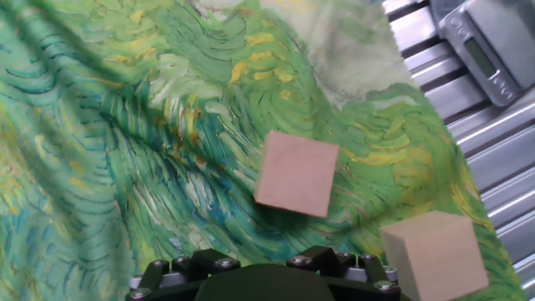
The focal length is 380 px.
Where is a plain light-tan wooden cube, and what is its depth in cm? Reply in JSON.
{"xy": [294, 183], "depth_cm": 30.0}
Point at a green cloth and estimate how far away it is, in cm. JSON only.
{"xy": [151, 84], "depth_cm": 34.9}
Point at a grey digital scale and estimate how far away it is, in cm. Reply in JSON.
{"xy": [465, 38], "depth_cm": 36.8}
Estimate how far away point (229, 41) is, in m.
0.360
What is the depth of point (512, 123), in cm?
38.6
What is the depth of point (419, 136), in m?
0.369
